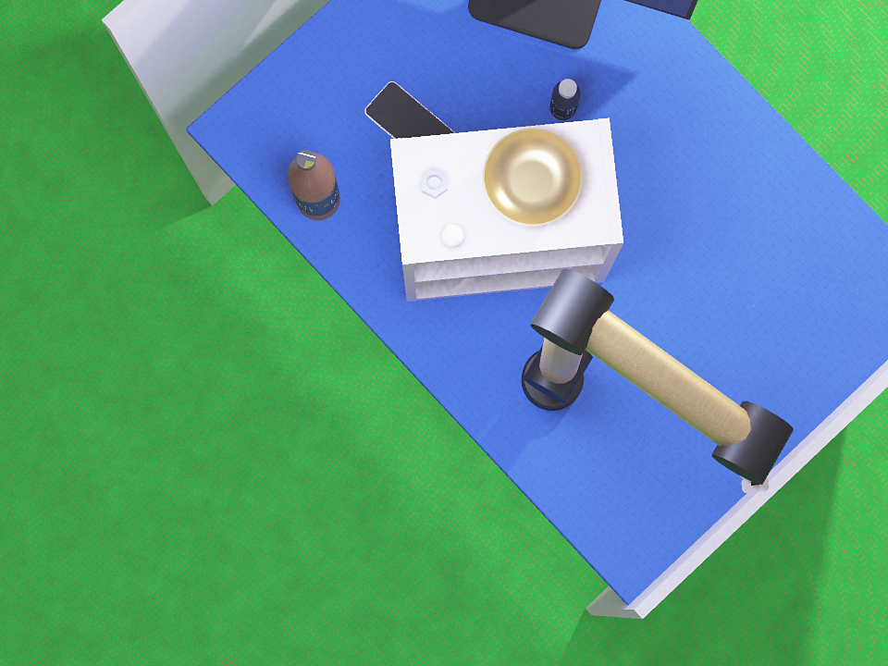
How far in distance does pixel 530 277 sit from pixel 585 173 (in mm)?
368

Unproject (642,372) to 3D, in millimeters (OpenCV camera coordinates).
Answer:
(264, 52, 2565)

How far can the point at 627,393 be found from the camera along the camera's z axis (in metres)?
3.270

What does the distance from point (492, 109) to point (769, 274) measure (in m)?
0.554

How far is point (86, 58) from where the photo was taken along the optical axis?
427.5 centimetres

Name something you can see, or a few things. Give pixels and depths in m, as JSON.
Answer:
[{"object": "bowl", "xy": [532, 177], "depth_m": 2.947}]

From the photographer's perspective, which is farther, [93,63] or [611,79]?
[93,63]

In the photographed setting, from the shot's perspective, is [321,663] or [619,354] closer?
[619,354]

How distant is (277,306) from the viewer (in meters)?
4.198

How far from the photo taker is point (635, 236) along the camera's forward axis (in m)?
3.308

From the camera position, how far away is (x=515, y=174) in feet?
9.670

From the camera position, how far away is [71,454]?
4.153 meters

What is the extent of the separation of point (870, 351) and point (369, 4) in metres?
1.053

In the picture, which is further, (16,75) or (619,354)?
(16,75)

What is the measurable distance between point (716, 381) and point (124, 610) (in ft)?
4.935

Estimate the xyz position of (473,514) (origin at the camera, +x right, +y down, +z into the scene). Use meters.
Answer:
(0.063, 0.390, 4.135)

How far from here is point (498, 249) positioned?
2.935 m

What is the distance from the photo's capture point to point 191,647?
161.25 inches
